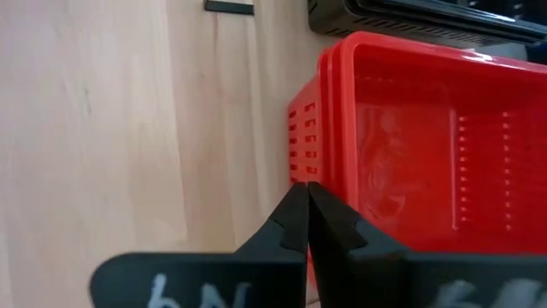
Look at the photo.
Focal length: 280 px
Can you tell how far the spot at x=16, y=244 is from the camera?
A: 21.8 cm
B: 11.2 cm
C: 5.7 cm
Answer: A: 21.8 cm
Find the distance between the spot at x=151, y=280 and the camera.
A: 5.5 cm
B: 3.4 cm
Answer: B: 3.4 cm
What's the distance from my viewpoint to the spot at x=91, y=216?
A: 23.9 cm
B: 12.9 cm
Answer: A: 23.9 cm
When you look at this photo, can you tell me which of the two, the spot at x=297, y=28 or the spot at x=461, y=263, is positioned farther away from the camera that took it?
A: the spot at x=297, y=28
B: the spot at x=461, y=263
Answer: A: the spot at x=297, y=28
